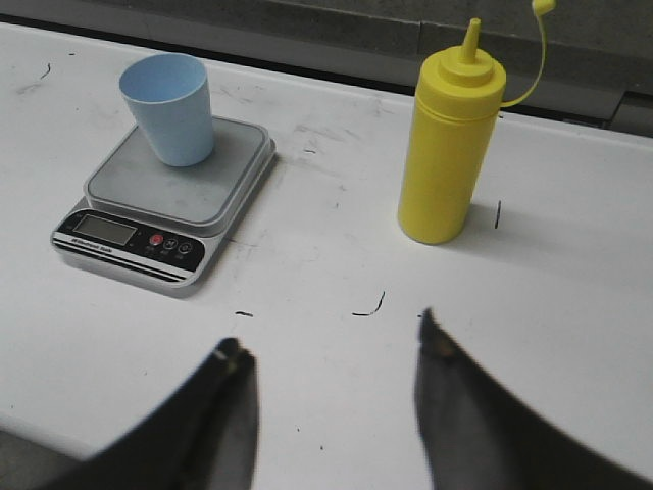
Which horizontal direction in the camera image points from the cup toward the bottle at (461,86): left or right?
right
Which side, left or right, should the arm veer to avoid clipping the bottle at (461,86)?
left
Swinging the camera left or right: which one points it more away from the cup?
right
